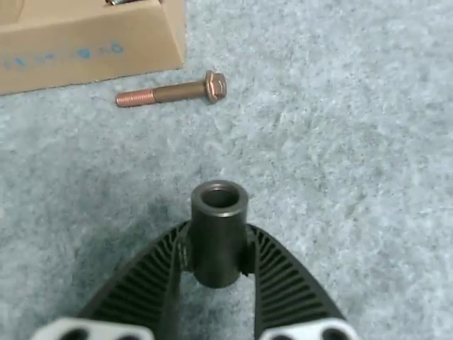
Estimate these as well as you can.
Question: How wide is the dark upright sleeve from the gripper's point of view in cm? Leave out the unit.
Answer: 2.2

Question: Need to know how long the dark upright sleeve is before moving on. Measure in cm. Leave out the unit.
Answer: 4.1

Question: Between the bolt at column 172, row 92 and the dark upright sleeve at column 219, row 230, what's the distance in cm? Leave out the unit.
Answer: 13.0

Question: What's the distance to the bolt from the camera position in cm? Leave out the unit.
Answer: 21.0

